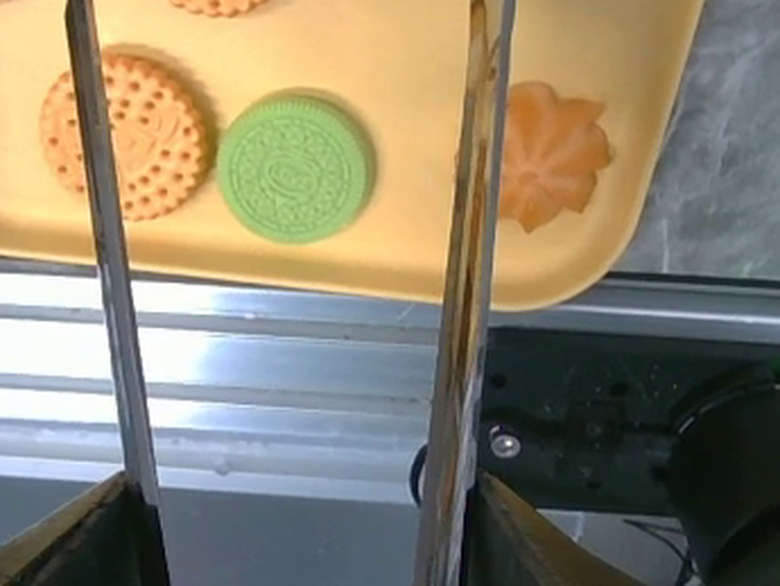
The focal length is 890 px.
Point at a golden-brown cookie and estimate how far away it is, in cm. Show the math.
Location: (557, 148)
Endpoints: (552, 217), (561, 98)
Apparent span = sqrt((561 - 552)**2 + (217 - 98)**2) = 119 px
Physical span ~ 3.3 cm
Depth = focal length * physical span / apparent span = 890 * 3.3 / 119 = 24.7 cm
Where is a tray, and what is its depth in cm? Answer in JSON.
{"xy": [367, 28], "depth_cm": 24.1}
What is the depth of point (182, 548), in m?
0.359
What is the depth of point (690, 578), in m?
0.338
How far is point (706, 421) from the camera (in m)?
0.284
